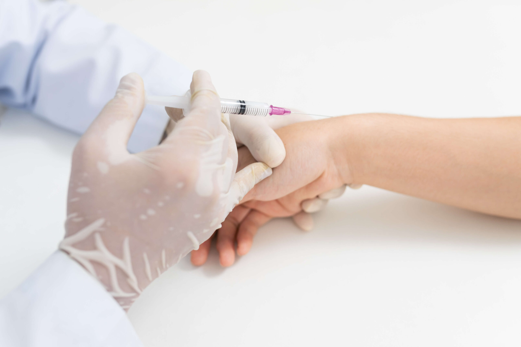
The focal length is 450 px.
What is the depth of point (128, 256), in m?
0.280
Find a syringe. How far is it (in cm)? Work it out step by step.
Location: (224, 105)
Edge pixels: (146, 99), (329, 116)
Apparent span = sqrt((329 - 146)^2 + (116 - 99)^2) = 184 px
Actual span: about 14.1 cm
Distance from the camera = focal length * actual span / apparent span = 450 * 14.1 / 184 = 34.5 cm
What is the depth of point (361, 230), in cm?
42.0
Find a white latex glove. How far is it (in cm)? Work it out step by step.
Location: (151, 189)
Edge pixels: (88, 270), (218, 96)
Apparent span = sqrt((218 - 88)^2 + (270 - 96)^2) = 217 px
Actual span: about 13.3 cm
Distance from the camera = focal length * actual span / apparent span = 450 * 13.3 / 217 = 27.6 cm
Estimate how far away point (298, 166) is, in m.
0.403
